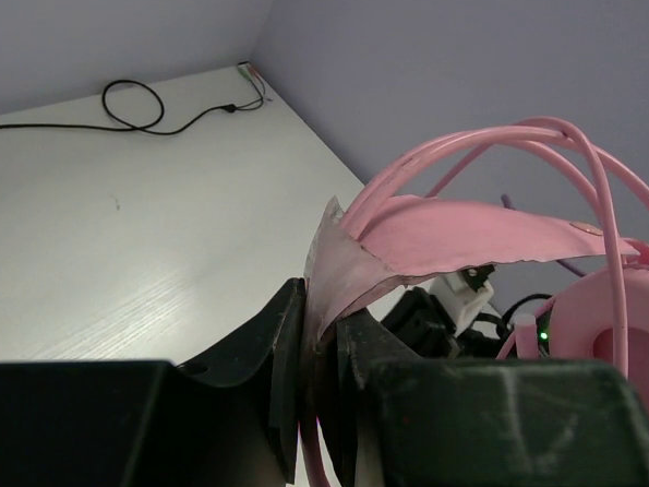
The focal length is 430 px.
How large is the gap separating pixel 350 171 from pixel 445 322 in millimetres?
602

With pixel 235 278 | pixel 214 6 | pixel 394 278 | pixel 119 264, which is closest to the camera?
pixel 394 278

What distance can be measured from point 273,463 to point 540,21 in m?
0.72

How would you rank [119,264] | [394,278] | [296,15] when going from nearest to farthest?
[394,278] → [119,264] → [296,15]

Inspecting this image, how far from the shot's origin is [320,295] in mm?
122

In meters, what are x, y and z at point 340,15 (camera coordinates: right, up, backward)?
(0.030, 0.419, -0.780)

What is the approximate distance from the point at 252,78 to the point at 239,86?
53 millimetres

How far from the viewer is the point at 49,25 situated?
54.3 centimetres

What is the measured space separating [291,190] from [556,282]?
528mm

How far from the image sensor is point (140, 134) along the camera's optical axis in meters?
0.68

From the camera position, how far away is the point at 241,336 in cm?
9.5

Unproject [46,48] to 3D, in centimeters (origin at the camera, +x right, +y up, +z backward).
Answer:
(-36.4, 25.5, -56.4)

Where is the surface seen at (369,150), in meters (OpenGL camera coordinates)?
(0.092, 0.192, -0.875)

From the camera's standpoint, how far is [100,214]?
0.57 metres

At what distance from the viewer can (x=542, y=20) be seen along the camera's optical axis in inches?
23.95

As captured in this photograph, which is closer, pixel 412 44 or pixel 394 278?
pixel 394 278

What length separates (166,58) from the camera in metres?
0.74

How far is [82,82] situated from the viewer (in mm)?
651

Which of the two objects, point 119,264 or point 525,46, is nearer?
point 119,264

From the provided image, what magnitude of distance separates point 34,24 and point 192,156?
0.847 ft

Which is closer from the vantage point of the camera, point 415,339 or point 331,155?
point 415,339

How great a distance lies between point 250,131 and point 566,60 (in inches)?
21.17

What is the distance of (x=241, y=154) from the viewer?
2.509 ft
